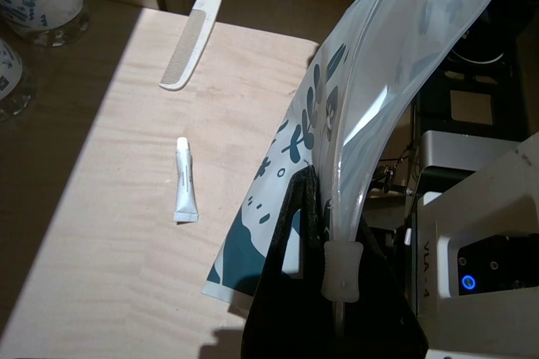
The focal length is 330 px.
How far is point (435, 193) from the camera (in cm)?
40.9
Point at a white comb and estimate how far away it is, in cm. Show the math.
Position in the image: (197, 31)
Edges: (179, 38), (203, 49)
Apparent size = sqrt((203 - 179)^2 + (49 - 38)^2) = 26 px
Physical size ≈ 2.7 cm
Distance from the camera = focal length * physical size / apparent size = 330 * 2.7 / 26 = 34.3 cm
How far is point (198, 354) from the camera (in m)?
0.24
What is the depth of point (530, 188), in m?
0.22
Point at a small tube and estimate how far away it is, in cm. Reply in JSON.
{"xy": [185, 214], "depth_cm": 26.5}
